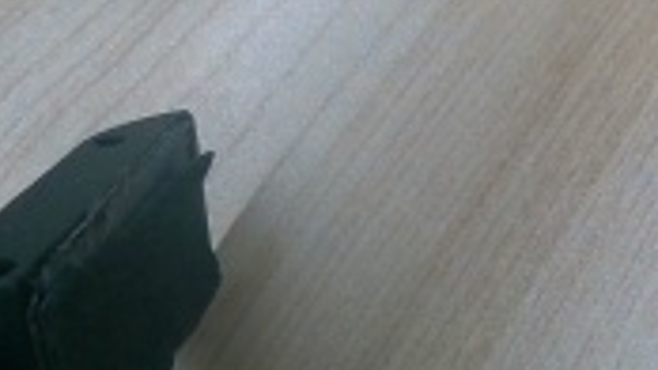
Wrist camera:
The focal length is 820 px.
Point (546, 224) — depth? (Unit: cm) I'd estimate 10.1 cm.
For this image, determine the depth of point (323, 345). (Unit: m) Roughly 0.100 m.
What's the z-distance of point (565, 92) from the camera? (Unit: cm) Roughly 10.6 cm.
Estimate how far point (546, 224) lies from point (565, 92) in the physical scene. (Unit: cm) Looks like 1.9 cm.
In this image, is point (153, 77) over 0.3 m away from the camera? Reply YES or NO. NO
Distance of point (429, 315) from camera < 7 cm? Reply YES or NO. NO
